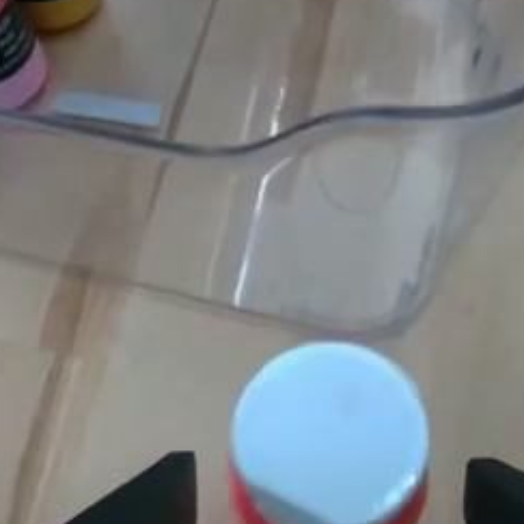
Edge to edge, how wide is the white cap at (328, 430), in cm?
2.7 cm
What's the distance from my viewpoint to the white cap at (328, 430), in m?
0.093 m
